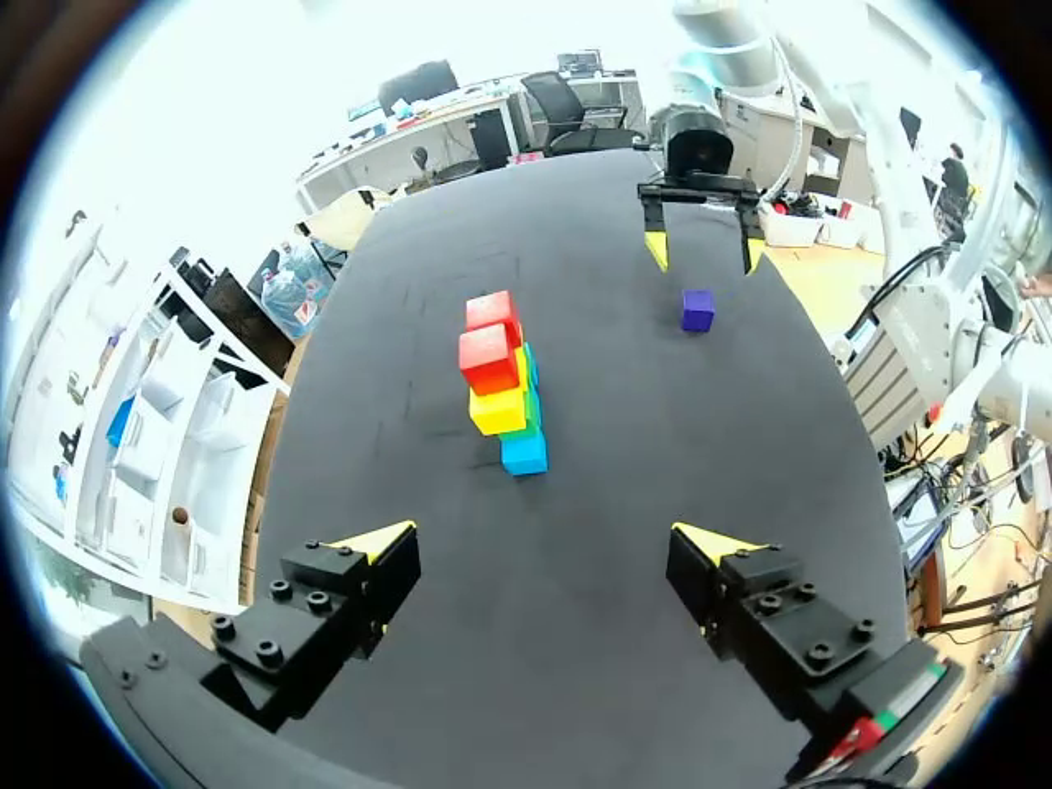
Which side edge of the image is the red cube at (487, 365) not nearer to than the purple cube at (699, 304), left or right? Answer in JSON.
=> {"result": "right"}
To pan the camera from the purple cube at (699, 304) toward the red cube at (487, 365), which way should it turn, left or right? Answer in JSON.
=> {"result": "left"}
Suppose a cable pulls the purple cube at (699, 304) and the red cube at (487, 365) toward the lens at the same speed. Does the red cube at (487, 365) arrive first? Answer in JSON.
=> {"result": "yes"}
